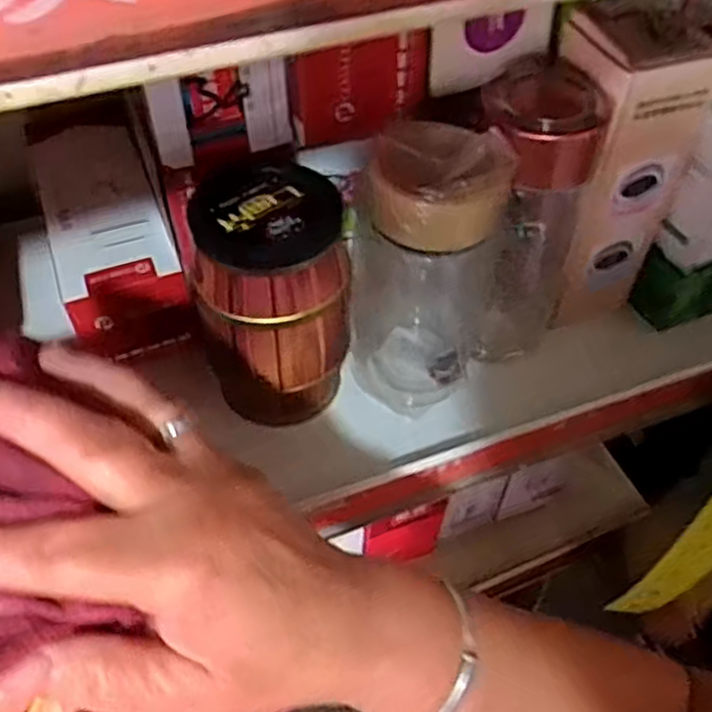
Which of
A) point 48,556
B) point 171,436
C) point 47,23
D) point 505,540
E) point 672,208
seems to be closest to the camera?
point 47,23

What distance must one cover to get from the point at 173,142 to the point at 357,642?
249 millimetres

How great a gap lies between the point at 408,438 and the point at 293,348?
0.349 ft

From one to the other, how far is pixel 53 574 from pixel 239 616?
5.4 centimetres

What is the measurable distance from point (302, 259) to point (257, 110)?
0.084 meters

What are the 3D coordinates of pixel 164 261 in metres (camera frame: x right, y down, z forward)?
(-0.112, -0.055, 0.429)

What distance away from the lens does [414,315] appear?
0.460 m

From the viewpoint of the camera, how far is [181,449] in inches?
9.68

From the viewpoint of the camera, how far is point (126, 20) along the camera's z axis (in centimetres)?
12.8

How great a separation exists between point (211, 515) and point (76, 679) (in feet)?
0.189

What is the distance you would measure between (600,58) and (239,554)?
0.987 ft

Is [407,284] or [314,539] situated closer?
[314,539]

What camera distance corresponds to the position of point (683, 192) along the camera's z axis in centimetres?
42.2

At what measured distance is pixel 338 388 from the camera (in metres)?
0.462

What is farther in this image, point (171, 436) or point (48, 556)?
point (171, 436)

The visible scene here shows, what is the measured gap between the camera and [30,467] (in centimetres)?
22.3

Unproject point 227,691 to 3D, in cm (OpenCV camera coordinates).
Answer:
(-3.8, 10.0, 21.9)

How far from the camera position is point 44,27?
0.125 metres

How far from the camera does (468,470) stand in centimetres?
44.3

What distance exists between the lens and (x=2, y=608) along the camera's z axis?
0.205 m

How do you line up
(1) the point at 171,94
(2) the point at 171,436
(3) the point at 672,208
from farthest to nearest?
1. (3) the point at 672,208
2. (1) the point at 171,94
3. (2) the point at 171,436

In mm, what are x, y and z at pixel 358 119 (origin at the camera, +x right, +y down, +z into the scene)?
(1, -123, 381)
